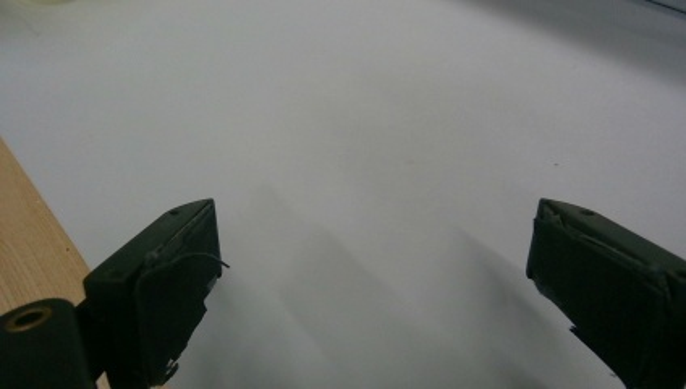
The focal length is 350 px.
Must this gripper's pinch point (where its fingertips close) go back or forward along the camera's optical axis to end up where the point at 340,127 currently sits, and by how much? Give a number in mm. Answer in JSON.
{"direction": "forward", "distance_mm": 35}

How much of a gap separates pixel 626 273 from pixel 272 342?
94 millimetres

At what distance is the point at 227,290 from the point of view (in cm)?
12.1

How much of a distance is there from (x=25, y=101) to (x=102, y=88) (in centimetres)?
4.0

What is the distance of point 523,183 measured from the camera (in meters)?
0.13

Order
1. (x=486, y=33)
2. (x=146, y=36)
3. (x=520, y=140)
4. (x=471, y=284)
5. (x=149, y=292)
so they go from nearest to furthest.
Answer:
(x=149, y=292) < (x=471, y=284) < (x=520, y=140) < (x=486, y=33) < (x=146, y=36)

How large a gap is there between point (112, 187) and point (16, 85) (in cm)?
9.7

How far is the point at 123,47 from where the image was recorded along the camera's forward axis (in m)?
0.19

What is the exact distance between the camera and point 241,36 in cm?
18.1

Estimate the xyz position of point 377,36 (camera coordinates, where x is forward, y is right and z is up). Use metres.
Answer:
(0.169, 0.018, 0.077)

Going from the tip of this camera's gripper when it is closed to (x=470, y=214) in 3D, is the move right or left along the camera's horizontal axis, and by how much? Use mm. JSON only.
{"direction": "right", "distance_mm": 36}

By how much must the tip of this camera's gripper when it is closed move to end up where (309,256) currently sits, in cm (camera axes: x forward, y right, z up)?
(1.1, -2.0, -1.3)

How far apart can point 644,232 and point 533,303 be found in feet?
0.15

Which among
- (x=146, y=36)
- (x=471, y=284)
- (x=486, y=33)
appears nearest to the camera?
(x=471, y=284)

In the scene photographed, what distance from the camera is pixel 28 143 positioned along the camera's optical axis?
0.537 feet

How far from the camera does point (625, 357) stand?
0.216 ft

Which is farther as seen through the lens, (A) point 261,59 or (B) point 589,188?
(A) point 261,59

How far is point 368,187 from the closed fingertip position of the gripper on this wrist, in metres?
0.02

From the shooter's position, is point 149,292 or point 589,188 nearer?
point 149,292

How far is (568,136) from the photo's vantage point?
0.440 ft

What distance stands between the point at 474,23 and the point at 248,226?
0.14m

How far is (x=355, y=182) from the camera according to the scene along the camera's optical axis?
0.13 metres

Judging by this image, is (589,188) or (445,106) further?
(445,106)

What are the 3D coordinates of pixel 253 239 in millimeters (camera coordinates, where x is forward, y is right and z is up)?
(128, -32, -16)

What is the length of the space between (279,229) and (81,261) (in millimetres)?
77

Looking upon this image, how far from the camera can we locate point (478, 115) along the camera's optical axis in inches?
5.62

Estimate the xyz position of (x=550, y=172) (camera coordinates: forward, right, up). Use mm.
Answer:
(128, 77, 8)
